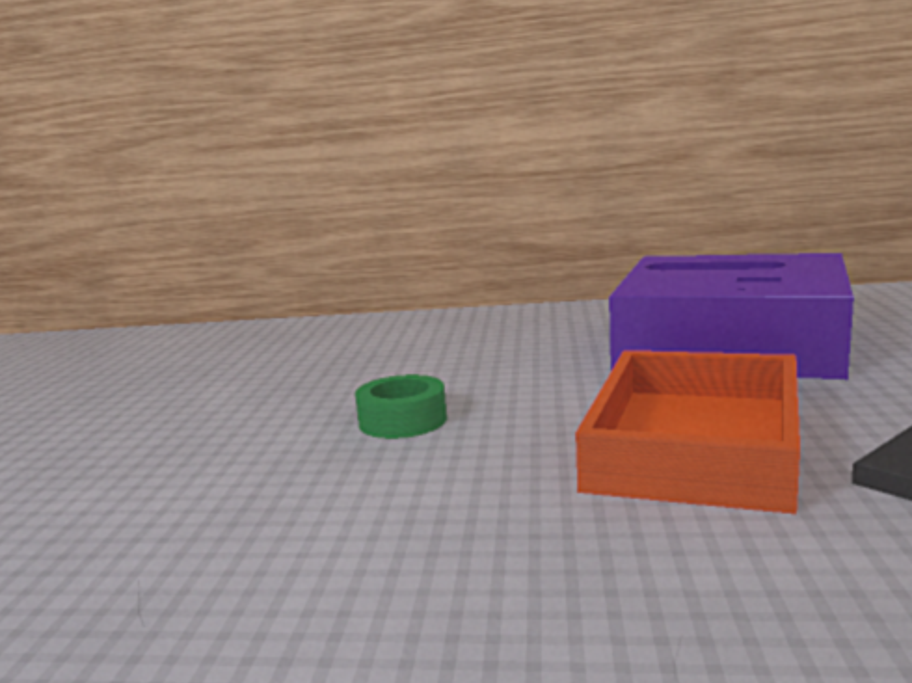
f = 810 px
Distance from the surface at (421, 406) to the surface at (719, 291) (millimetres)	187
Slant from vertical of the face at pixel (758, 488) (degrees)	0
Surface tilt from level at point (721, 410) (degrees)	0
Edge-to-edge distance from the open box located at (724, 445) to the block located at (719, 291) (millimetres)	46
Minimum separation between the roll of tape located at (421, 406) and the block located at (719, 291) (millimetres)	112
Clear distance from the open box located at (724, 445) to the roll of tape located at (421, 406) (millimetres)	85
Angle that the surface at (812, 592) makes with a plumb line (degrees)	90
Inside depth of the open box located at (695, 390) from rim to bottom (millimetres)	22
